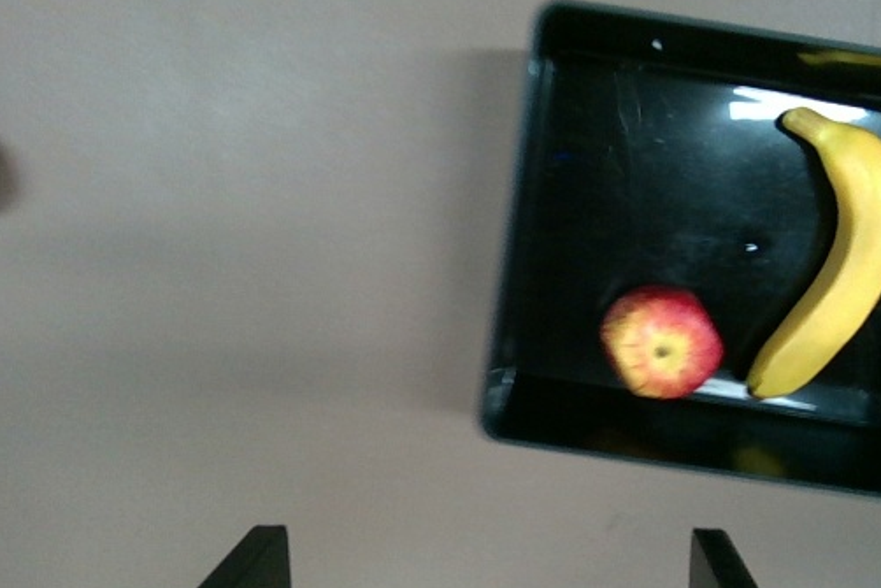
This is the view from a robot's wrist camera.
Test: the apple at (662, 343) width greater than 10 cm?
No

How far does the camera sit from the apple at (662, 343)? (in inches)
Its depth is about 15.9 in.

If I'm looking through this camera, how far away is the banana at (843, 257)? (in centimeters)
42.3 cm from the camera.

